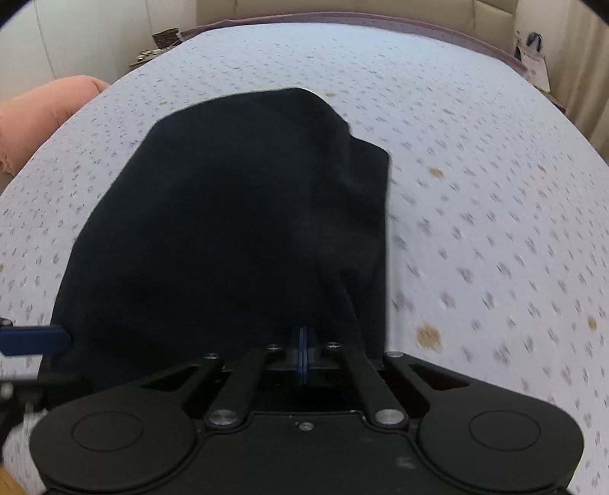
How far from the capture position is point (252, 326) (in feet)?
0.479

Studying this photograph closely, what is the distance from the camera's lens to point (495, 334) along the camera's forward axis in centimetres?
21.3

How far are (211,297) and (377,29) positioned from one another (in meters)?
1.526

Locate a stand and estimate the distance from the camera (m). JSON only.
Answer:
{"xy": [143, 60], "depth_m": 1.201}

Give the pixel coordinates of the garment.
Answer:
(228, 228)

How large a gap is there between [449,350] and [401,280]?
77mm

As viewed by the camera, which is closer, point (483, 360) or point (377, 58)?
point (483, 360)

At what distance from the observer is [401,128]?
41.2cm

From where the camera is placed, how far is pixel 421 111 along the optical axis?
462 millimetres

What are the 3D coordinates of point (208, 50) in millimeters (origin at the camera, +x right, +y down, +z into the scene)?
(-384, -823, 795)

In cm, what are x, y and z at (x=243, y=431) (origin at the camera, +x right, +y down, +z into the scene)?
(-1.5, 3.7, 5.4)

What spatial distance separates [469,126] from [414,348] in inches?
18.57

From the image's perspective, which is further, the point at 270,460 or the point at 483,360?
the point at 483,360

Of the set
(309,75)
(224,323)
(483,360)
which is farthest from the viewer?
(309,75)

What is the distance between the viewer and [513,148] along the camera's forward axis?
407 mm

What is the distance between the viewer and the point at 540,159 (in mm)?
397

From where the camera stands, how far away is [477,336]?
0.214 meters

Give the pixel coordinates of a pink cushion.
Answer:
[38, 114]

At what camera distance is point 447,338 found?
21.4 centimetres

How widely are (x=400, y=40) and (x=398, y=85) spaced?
0.690 m
